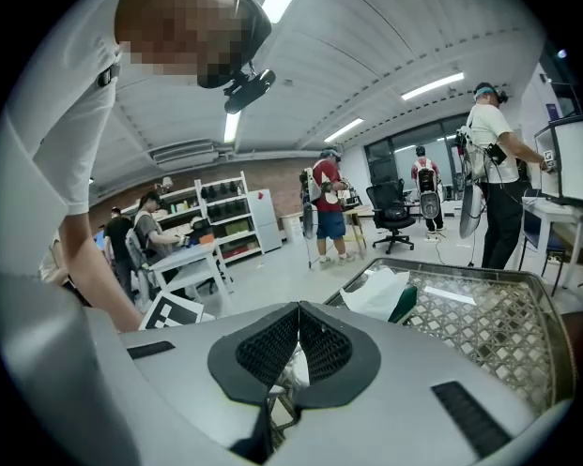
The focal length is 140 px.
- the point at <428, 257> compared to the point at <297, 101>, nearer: The point at <428, 257>.
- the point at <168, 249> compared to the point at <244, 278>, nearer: The point at <168, 249>.
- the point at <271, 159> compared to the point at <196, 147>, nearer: The point at <196, 147>.
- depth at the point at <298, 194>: 442 cm.
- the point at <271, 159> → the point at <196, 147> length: 209 cm.
